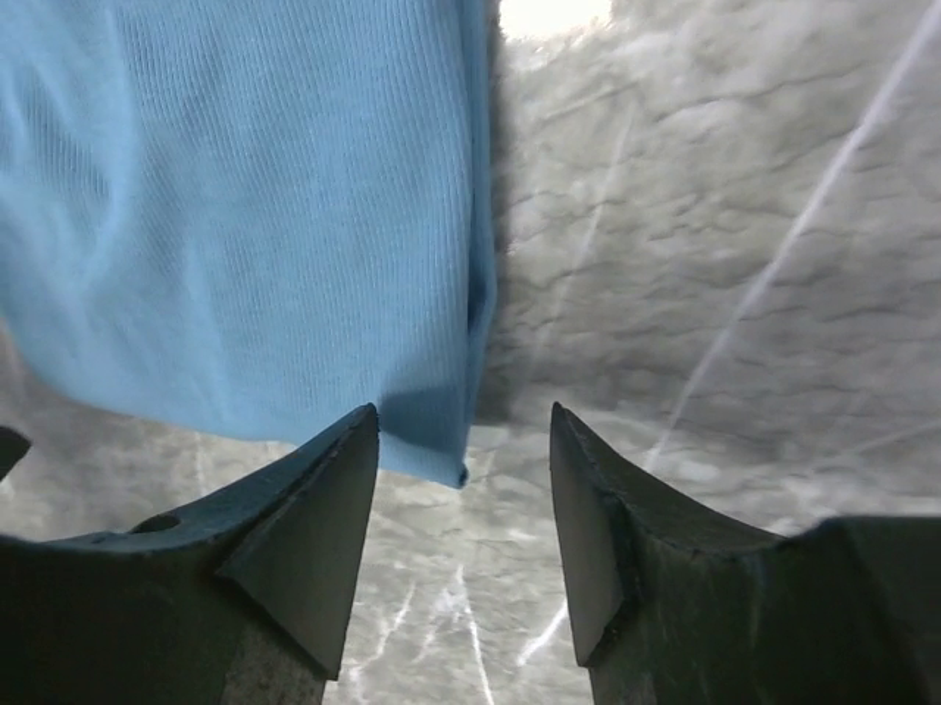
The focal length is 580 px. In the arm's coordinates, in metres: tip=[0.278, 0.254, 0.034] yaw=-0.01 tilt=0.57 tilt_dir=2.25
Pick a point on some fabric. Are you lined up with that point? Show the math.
Fabric: at (246, 248)
Going straight down, the gripper lands at: (476, 402)
Offset right in the image ≈ -0.066 m
Offset up in the image ≈ 0.037 m
Image right, in the arm's axes = (cos(yaw), sin(yaw)) = (cos(-0.01), sin(-0.01)) = (1.000, -0.010)
Image up, in the arm's axes = (-sin(yaw), cos(yaw)) = (0.010, 1.000)
Move = offset right × image right + offset up × image up = -0.066 × (1.000, -0.010) + 0.037 × (0.010, 1.000) = (-0.066, 0.038) m
New position = tip + move = (0.278, 0.254) + (-0.066, 0.038) = (0.212, 0.292) m
Length of the move = √((-0.066)² + 0.038²) = 0.076 m
Lined up (within 0.02 m)? 0.076 ≥ 0.02, so no
